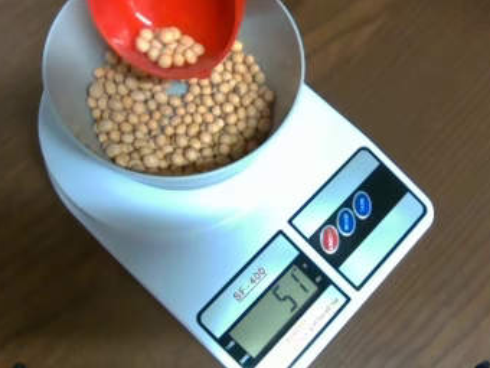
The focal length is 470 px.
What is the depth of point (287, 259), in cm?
25.9
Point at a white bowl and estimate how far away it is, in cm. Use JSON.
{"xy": [268, 33], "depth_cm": 24.0}
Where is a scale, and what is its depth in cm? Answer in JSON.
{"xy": [263, 251], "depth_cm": 25.8}
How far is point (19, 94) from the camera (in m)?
0.296
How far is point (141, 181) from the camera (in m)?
0.219
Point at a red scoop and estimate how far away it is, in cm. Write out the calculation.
Location: (195, 3)
Edges: (98, 27), (238, 27)
Size in pixels = 238 - 98 = 140 px
True size: about 6.1 cm
Depth = focal length * true size / size in pixels = 470 * 6.1 / 140 = 20.5 cm
